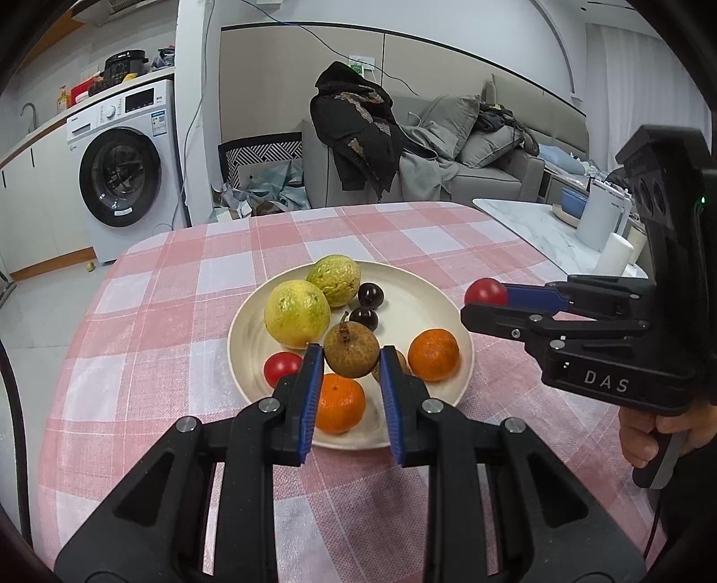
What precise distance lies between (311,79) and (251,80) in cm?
37.2

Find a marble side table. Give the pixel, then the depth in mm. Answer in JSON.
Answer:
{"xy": [529, 224], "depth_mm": 742}

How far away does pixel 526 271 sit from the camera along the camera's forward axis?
34.8 centimetres

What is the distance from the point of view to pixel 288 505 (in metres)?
0.122

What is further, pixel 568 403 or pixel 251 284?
pixel 251 284

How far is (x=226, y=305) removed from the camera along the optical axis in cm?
26.4

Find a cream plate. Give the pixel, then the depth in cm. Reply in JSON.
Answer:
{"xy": [417, 301], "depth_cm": 26.8}

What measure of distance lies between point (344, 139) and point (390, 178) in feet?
0.842

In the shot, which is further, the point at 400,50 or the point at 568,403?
the point at 400,50

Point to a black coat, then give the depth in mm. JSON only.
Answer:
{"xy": [354, 126], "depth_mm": 894}

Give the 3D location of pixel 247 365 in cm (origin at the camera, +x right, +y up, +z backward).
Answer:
(-8.0, -6.5, -19.6)

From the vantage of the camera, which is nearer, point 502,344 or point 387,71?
point 502,344

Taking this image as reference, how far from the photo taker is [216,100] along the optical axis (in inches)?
45.79

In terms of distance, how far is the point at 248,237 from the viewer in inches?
15.08

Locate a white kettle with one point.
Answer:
(598, 215)

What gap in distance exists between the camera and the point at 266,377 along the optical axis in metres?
0.174

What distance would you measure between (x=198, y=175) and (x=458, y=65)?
192.4 centimetres

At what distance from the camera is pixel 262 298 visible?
24.3 cm

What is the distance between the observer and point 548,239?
2.203 ft

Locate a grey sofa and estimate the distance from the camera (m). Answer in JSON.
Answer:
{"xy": [493, 171], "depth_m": 1.394}

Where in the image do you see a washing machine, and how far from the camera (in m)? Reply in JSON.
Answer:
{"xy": [126, 166], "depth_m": 0.981}

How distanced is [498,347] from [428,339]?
97 millimetres

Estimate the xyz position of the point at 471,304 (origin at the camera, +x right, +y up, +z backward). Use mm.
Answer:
(71, -14, -150)
